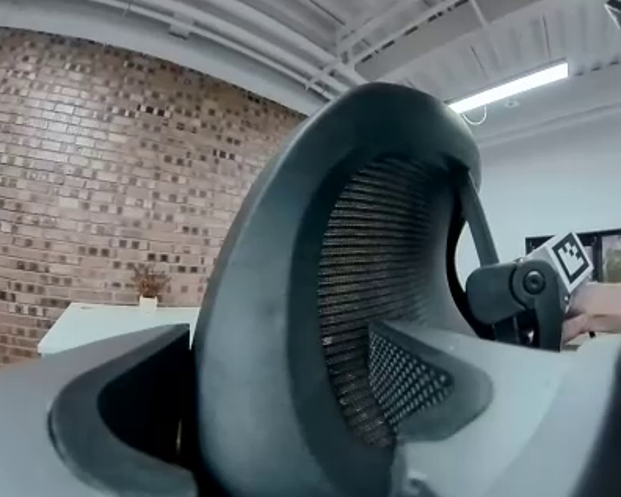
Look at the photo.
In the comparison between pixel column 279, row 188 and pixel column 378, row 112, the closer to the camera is pixel column 279, row 188.
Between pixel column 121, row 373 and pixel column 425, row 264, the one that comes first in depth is pixel column 121, row 373.
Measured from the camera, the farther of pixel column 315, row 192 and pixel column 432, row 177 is pixel column 432, row 177.
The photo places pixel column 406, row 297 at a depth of 120 millimeters.
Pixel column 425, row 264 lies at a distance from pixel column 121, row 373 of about 135 millimeters.
